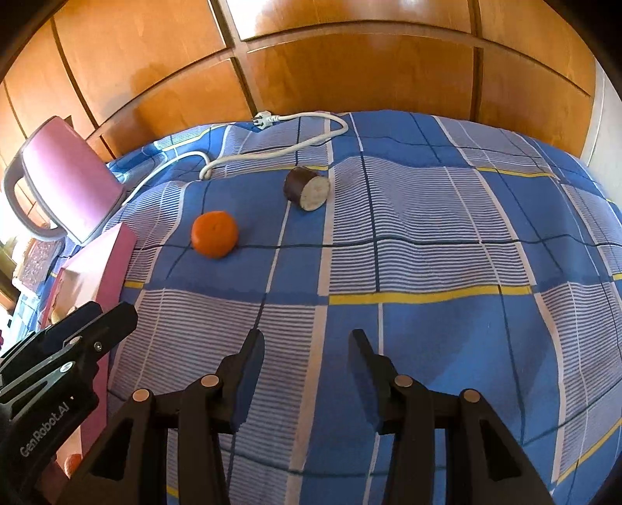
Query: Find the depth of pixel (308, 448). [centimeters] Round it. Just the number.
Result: 10
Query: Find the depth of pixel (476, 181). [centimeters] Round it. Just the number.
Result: 19
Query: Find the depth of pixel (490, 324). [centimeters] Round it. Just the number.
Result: 12
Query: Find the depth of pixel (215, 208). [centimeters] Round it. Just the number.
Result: 23
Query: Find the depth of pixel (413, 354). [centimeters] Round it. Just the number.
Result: 12
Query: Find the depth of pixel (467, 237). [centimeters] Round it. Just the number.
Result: 16
